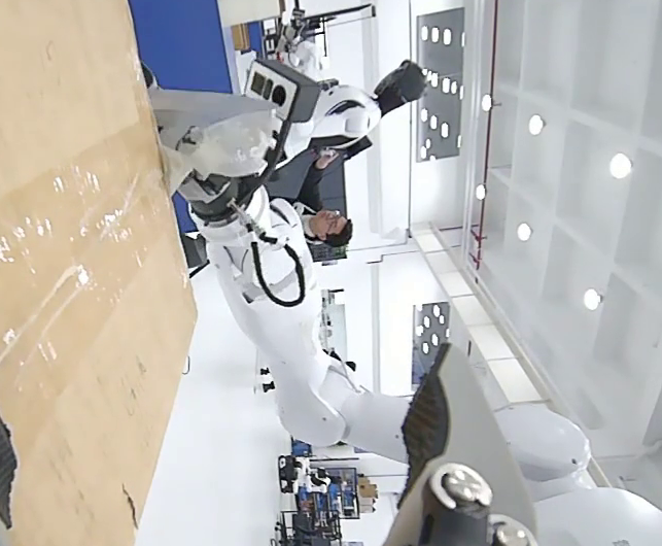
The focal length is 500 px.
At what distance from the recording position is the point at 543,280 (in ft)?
22.71

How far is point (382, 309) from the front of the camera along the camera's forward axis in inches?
285.35

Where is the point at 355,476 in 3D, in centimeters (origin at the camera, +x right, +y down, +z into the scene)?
(37.0, 276.3, 685.6)

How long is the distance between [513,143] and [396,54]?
6.250ft

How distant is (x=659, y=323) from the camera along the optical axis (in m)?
5.34

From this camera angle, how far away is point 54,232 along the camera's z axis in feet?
0.55

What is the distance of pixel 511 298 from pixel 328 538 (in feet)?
13.44

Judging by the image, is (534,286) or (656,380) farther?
(534,286)

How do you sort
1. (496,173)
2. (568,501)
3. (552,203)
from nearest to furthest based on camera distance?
(568,501)
(552,203)
(496,173)

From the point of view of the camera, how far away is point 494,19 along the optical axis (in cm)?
728.7

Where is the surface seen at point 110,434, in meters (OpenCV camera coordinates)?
(-0.092, 0.069, 0.193)

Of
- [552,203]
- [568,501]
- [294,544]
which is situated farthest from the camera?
[552,203]

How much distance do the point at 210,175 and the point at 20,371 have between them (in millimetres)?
307

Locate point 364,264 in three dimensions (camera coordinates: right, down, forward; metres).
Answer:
(0.446, -0.113, 7.276)

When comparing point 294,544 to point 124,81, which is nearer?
point 124,81

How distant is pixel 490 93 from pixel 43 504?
8064 mm

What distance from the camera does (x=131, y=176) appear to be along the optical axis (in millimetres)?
273

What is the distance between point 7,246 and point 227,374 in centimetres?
465.8

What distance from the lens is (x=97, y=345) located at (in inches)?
7.62

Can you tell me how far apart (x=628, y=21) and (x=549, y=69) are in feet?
3.88

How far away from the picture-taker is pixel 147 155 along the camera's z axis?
315mm

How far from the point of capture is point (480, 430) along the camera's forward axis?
10.2 cm
